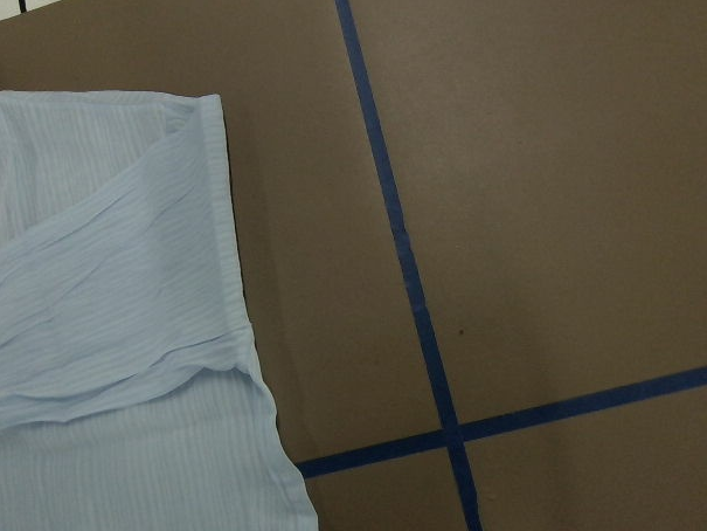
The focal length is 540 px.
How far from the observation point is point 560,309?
0.32 meters

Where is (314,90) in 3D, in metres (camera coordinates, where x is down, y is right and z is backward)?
(-0.125, -0.027, -0.385)

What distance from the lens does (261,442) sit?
0.33 m

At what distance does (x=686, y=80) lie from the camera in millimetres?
345

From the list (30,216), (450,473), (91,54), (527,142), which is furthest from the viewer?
(91,54)

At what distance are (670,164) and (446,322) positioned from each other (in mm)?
169

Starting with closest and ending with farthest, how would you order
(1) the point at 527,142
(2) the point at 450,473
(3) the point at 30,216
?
(2) the point at 450,473 < (1) the point at 527,142 < (3) the point at 30,216

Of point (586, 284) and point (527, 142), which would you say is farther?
point (527, 142)

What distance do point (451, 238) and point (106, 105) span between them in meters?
0.28

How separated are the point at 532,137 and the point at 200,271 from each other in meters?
0.23

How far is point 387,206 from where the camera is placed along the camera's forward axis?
14.02 inches

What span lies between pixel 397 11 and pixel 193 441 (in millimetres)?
326

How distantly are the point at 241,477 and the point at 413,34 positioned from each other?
317 millimetres

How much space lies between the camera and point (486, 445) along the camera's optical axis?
0.31 meters

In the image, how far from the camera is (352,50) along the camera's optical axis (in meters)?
0.39

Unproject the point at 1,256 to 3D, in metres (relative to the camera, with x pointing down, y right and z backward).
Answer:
(-0.006, -0.256, -0.392)

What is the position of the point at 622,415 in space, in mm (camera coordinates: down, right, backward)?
(85, 152, -304)

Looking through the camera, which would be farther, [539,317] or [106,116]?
[106,116]

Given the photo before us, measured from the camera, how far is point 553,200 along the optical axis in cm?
34.0

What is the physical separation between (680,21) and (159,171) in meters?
0.37

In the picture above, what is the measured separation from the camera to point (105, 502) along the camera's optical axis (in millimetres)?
335

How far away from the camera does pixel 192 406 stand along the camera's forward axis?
1.113 ft

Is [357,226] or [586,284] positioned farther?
[357,226]
